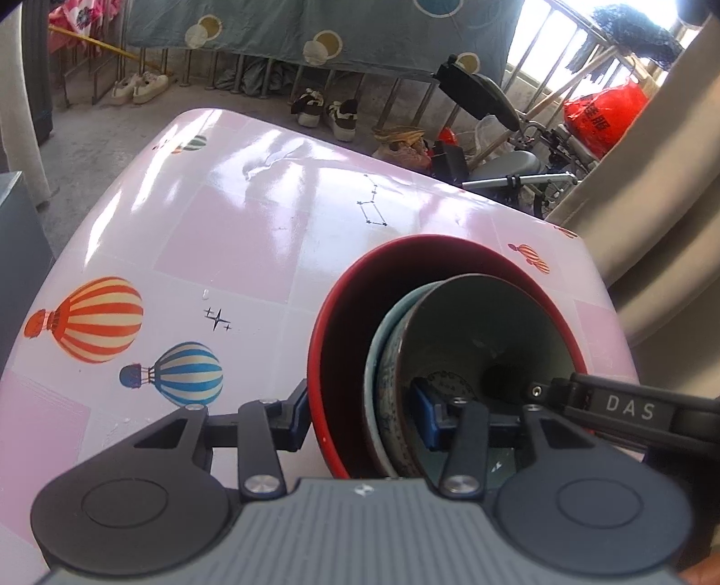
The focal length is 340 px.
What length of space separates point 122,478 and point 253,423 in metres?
0.041

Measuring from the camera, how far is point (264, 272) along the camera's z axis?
23.4 cm

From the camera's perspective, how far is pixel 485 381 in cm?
18.2

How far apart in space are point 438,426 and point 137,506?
85 millimetres

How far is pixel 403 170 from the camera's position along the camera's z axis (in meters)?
0.380

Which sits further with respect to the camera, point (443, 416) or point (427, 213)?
point (427, 213)

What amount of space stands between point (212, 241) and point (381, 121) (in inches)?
57.81

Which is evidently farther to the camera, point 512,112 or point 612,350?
point 512,112

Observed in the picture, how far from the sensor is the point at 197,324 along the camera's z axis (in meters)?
0.195

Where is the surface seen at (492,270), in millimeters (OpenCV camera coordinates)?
(78, -13, 187)

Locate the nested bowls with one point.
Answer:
(450, 360)

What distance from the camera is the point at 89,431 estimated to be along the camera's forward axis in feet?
0.431

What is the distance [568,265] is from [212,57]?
174.5 cm

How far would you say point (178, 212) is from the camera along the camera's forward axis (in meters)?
0.240

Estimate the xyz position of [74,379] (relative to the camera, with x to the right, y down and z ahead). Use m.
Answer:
(-0.171, 0.049, 0.143)

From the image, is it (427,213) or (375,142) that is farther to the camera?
(375,142)

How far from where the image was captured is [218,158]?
29.2 centimetres

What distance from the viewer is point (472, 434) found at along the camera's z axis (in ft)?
0.258
